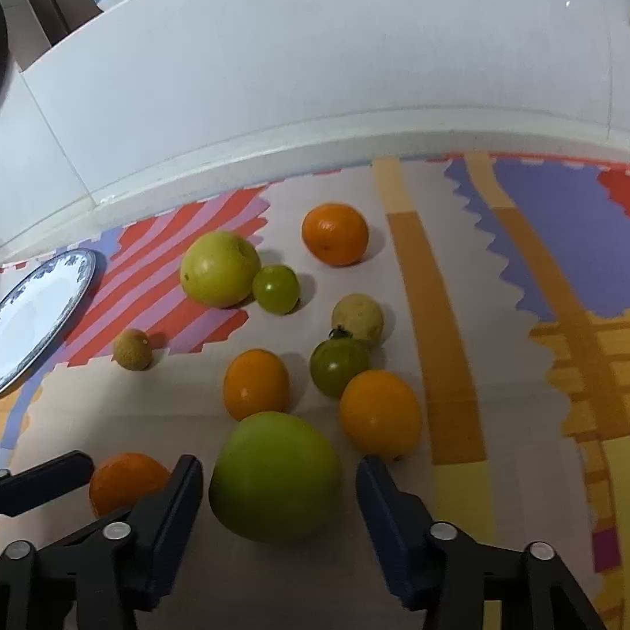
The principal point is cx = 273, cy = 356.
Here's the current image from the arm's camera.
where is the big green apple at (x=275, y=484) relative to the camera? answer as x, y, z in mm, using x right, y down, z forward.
(-1, 35, 103)

